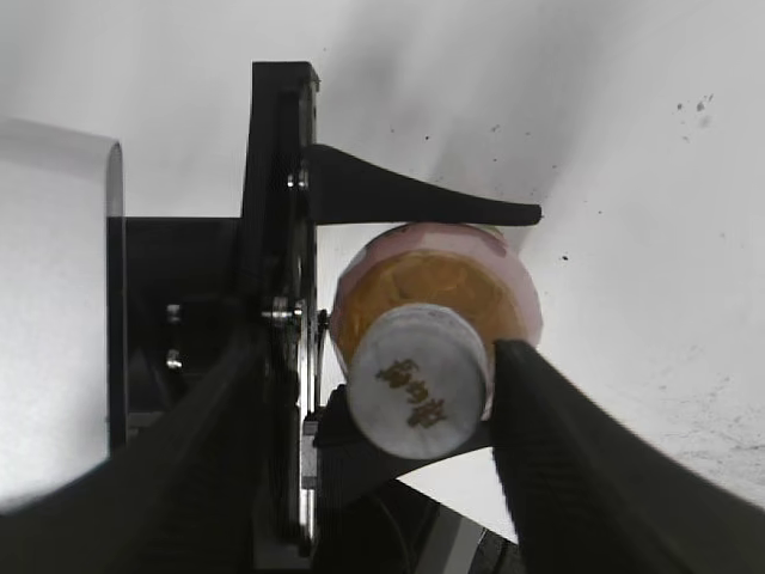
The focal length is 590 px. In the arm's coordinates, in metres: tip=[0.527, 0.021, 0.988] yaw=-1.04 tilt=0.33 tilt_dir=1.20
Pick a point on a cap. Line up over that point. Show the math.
Cap: pixel (420, 380)
Spot straight below the gripper: (379, 387)
Error right in the picture ≈ 0.009 m
Error up in the picture ≈ 0.003 m
Picture right, in the arm's axes = (cos(yaw), sin(yaw)) = (cos(-1.04), sin(-1.04)) = (0.506, -0.862)
Picture up, in the arm's axes = (-sin(yaw), cos(yaw)) = (0.862, 0.506)
Move = error right × picture right + error up × picture up = 0.009 × (0.506, -0.862) + 0.003 × (0.862, 0.506) = (0.007, -0.006) m
New position = tip + move = (0.527, 0.021) + (0.007, -0.006) = (0.534, 0.015) m
Distance to move = √(0.007² + (-0.006)²) = 0.009 m
Lined up already (within 0.02 m)? 0.009 < 0.02, so yes
